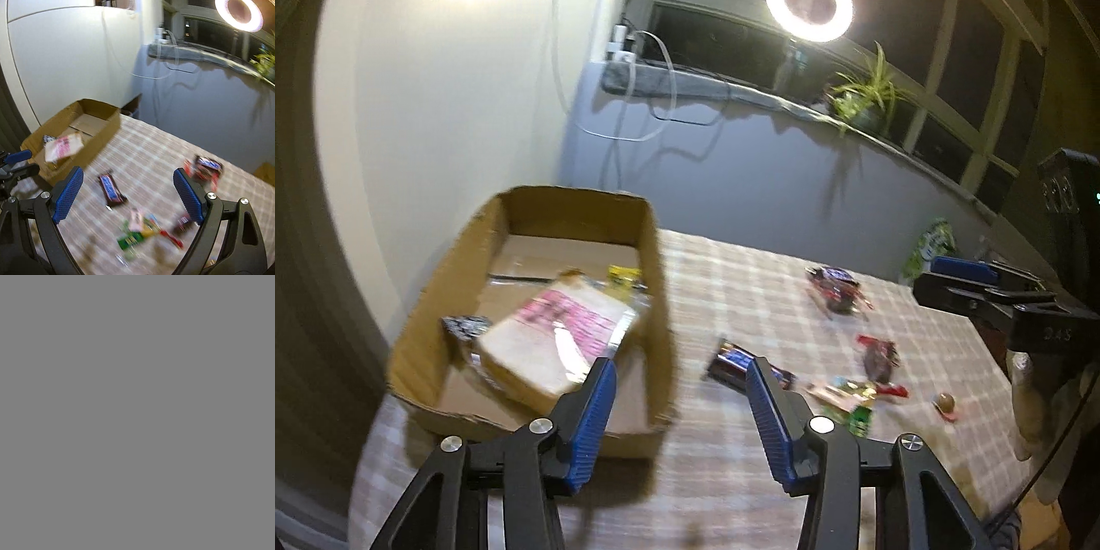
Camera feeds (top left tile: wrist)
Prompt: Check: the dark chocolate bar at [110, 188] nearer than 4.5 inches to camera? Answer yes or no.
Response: no

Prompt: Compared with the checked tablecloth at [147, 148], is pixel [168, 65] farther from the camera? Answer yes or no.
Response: yes

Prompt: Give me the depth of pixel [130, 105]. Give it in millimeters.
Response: 855 millimeters

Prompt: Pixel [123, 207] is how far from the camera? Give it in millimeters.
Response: 222 millimeters

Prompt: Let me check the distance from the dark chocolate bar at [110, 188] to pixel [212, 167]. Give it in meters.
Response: 0.23 meters

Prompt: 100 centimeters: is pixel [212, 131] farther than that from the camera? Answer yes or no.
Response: no

